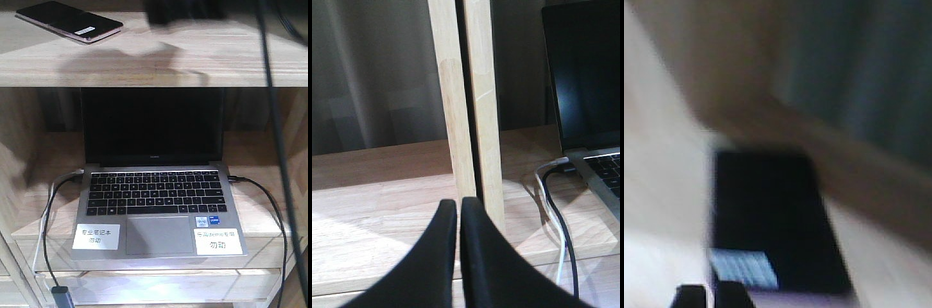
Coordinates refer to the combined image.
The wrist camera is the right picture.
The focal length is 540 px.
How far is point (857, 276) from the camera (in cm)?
29.9
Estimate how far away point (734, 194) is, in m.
0.355
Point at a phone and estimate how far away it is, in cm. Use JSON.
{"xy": [776, 217], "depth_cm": 33.6}
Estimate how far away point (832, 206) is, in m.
0.359
